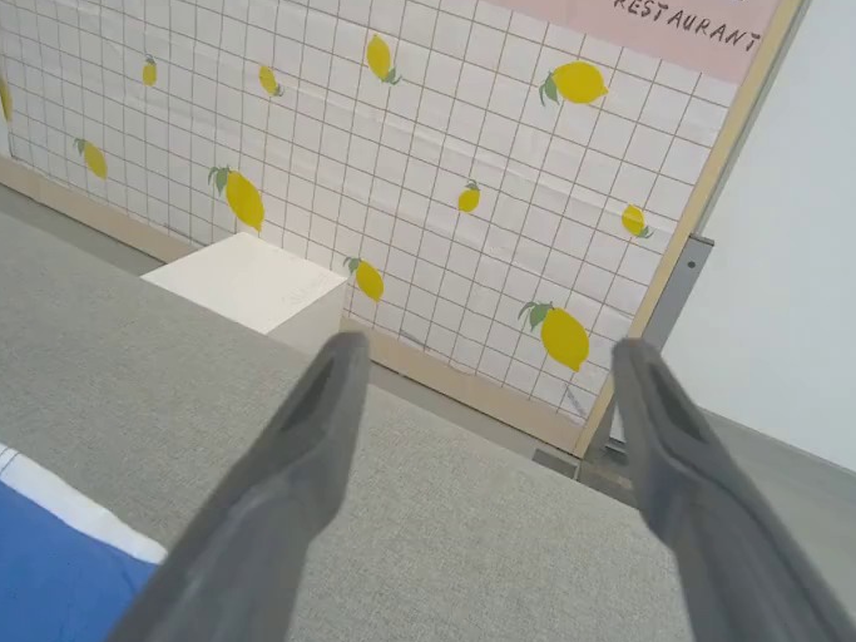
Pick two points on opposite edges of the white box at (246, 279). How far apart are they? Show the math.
True span ≈ 25.8 cm
Opposite edges: (191, 254), (339, 321)
Apparent span = √((339 - 191)² + (321 - 254)²) = 162 px
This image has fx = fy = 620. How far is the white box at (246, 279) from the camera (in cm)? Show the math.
Distance = focal length · true span / apparent span = 620 · 25.8 / 162 = 98.7 cm
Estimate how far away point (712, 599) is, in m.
0.070
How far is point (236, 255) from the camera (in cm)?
103.3
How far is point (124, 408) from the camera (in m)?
0.399
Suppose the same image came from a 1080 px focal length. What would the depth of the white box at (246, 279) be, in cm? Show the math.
Distance = focal length · true span / apparent span = 1080 · 25.8 / 162 = 172.0 cm
